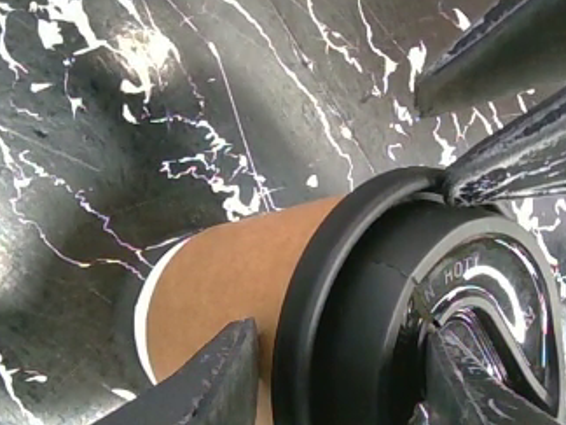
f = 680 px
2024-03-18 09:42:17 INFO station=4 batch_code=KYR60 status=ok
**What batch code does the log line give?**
KYR60

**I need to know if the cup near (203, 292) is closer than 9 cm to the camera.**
no

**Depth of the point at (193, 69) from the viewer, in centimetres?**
23.0 cm

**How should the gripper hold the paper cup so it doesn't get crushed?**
Gently, with a light grip

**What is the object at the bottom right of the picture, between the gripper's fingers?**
A paper cup with a black lid

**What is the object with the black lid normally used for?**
Holding hot drinks

